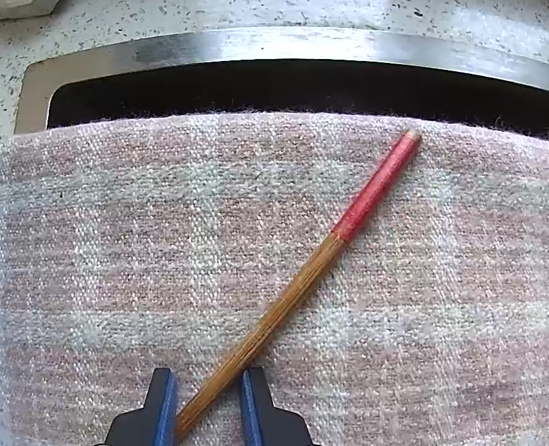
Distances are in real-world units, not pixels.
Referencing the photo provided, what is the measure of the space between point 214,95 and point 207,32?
0.116 feet

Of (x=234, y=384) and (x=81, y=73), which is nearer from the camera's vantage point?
(x=234, y=384)

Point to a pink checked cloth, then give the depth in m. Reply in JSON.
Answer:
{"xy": [429, 345], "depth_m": 0.118}

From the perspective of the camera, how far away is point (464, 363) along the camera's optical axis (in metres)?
0.12

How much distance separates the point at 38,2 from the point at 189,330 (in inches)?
7.50

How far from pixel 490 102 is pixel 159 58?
0.529 ft

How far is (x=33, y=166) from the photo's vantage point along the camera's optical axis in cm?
12.5

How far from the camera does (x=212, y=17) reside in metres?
0.18

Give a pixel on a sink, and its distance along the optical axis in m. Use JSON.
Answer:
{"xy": [270, 46], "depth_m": 0.171}

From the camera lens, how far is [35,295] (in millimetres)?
118

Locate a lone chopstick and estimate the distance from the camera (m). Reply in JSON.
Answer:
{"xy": [295, 294], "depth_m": 0.119}

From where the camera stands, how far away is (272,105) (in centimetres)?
16.9

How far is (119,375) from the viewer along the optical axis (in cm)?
11.4

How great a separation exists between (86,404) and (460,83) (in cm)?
21.2

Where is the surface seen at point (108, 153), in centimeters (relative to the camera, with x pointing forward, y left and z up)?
(12.6, 5.5, 2.5)

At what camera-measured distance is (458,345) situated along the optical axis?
0.387 feet

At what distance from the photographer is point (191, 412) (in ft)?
0.36

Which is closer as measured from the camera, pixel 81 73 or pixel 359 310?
pixel 359 310

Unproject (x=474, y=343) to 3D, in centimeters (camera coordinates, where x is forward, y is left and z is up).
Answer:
(11.8, -6.9, -3.7)
